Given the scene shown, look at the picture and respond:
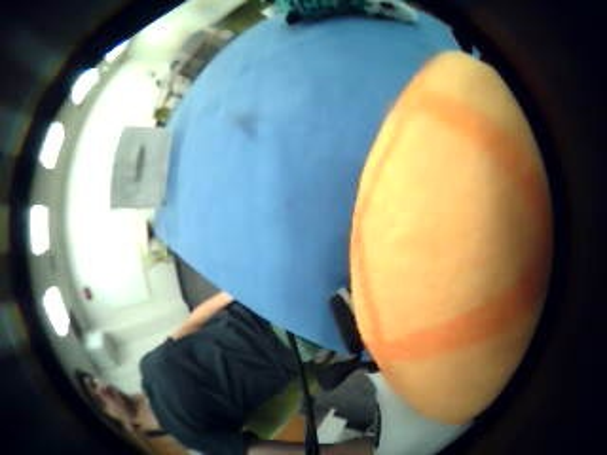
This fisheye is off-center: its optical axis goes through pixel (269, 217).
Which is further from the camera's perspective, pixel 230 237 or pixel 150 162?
pixel 150 162

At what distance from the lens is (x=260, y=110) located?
0.10 metres

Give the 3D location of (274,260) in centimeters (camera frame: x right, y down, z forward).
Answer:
(0.3, 2.7, 9.0)

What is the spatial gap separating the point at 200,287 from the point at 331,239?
2526mm

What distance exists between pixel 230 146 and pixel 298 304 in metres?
0.13

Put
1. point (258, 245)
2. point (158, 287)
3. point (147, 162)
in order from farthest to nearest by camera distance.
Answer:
point (158, 287), point (147, 162), point (258, 245)

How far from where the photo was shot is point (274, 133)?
87 millimetres

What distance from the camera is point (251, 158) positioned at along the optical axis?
102 mm

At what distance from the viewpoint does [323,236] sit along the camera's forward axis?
0.225ft

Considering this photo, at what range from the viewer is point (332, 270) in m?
0.07

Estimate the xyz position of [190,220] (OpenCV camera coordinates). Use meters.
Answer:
(-0.112, 0.004, 0.192)

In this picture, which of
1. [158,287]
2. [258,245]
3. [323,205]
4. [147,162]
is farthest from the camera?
[158,287]

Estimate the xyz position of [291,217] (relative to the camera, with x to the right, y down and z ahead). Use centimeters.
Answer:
(1.2, -0.1, 8.1)

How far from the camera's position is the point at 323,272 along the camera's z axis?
68 mm

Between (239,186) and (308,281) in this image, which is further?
(239,186)

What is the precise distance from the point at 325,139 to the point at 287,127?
2.7 centimetres

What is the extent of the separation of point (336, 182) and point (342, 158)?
12 mm

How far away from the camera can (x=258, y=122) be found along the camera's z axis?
0.10 meters

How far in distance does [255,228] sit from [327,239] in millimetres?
50

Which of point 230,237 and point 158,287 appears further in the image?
point 158,287

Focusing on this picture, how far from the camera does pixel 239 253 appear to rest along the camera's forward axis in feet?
0.37

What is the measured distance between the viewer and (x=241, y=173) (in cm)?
10.9
